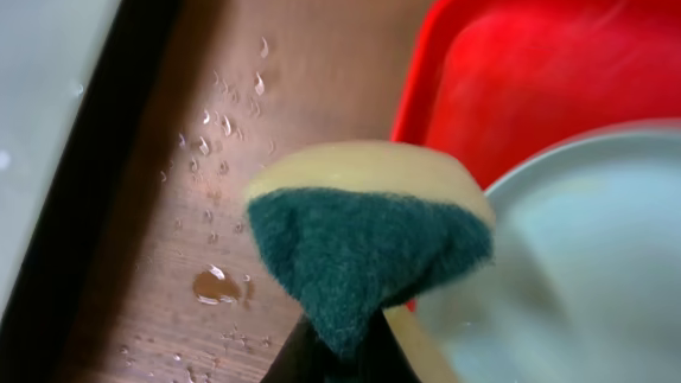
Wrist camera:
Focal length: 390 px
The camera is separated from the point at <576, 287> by 0.153 m.
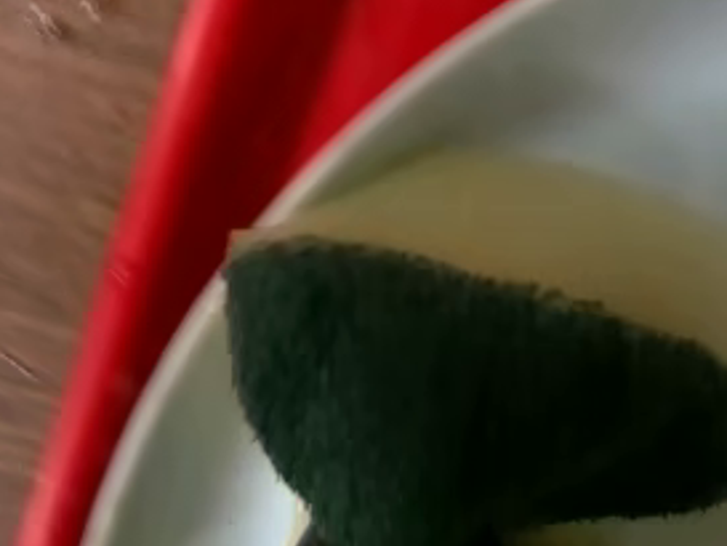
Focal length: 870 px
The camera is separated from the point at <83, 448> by 0.103 m.
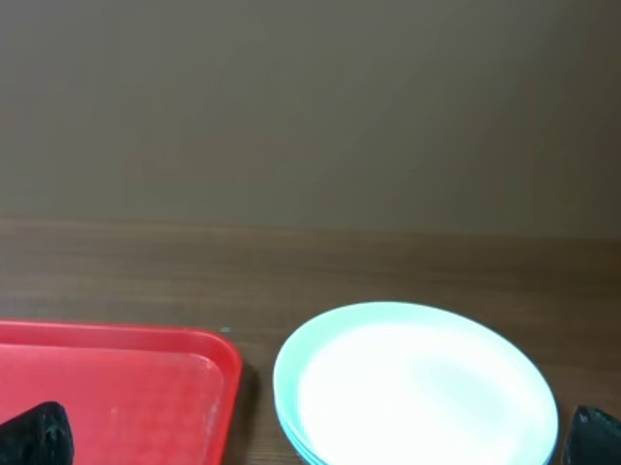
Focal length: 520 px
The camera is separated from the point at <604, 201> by 0.600 m.
